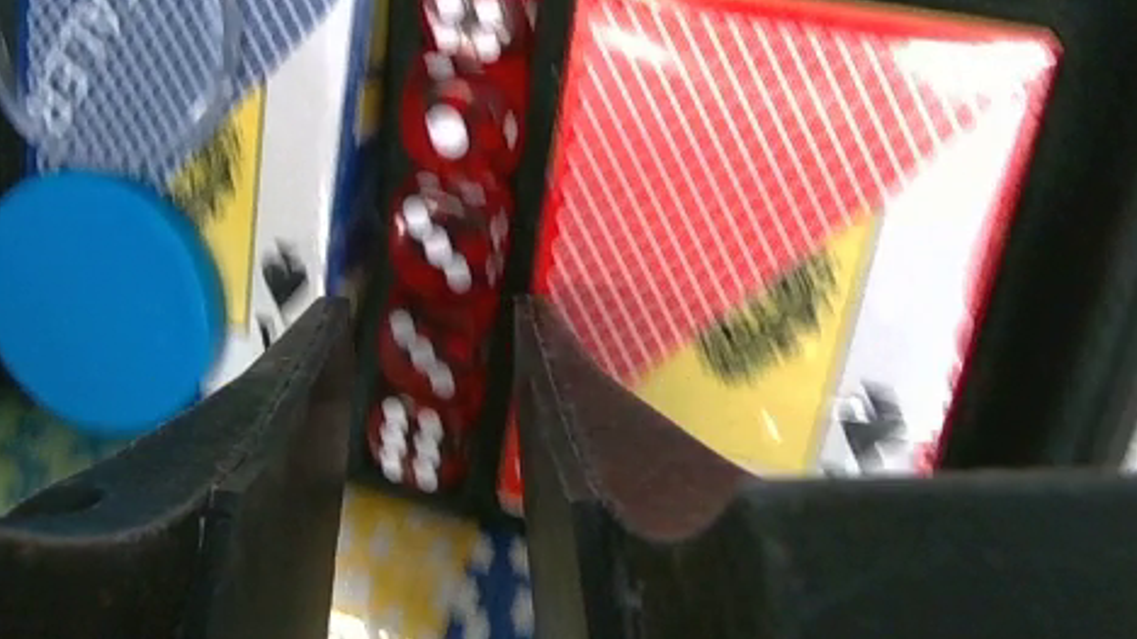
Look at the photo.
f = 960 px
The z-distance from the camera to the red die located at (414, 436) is 0.17 metres.
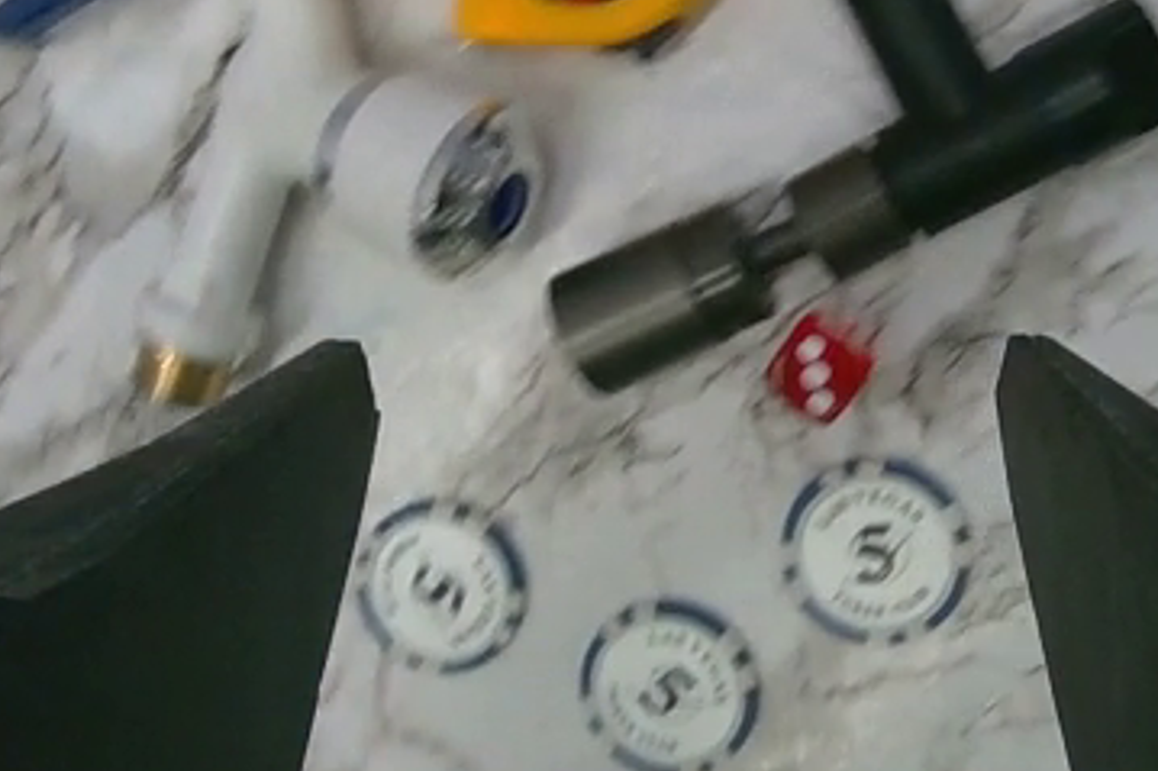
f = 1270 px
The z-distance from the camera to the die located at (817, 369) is 0.25 metres.
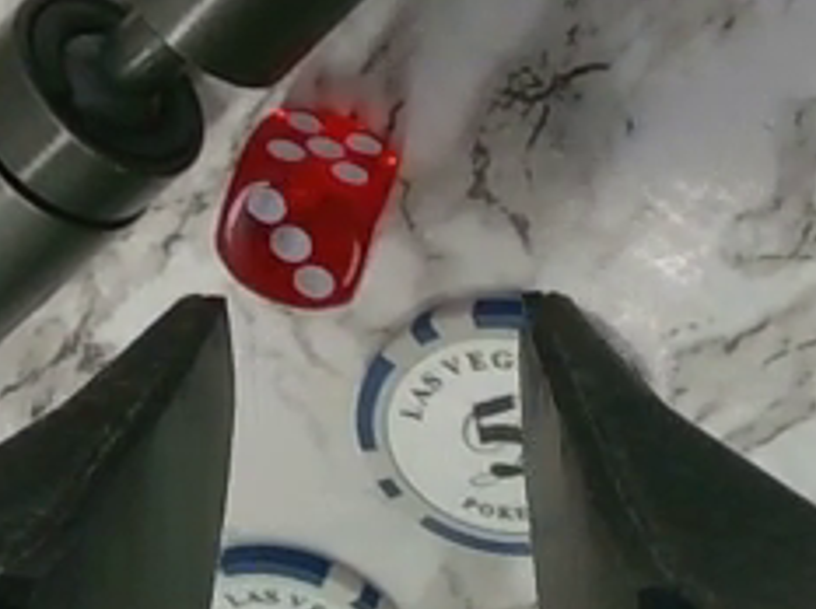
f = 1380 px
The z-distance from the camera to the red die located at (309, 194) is 0.15 metres.
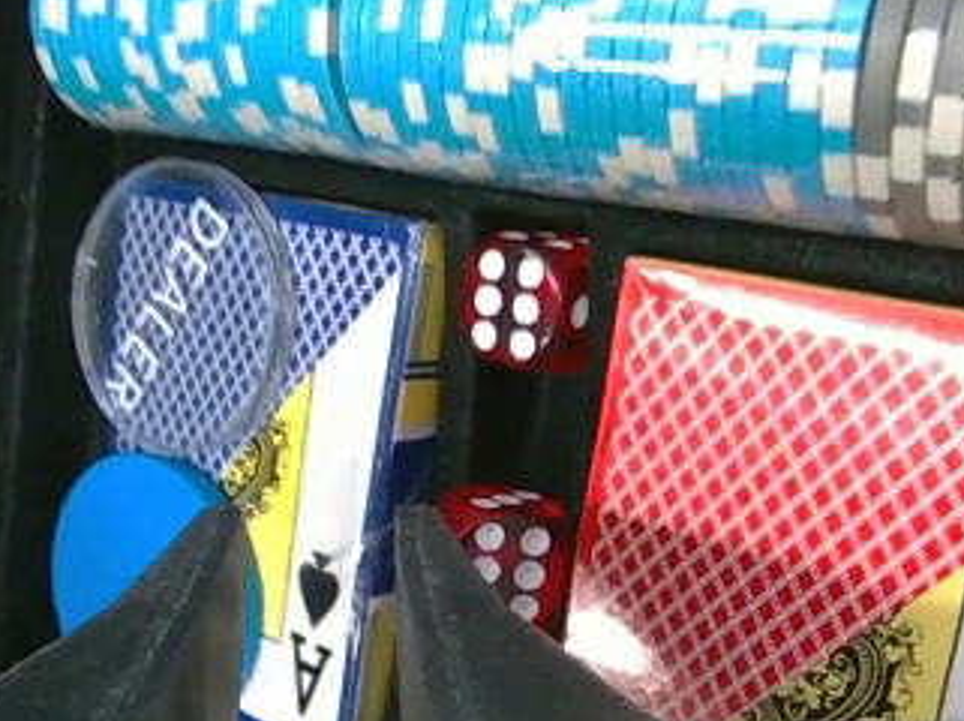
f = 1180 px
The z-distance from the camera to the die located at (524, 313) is 0.16 metres.
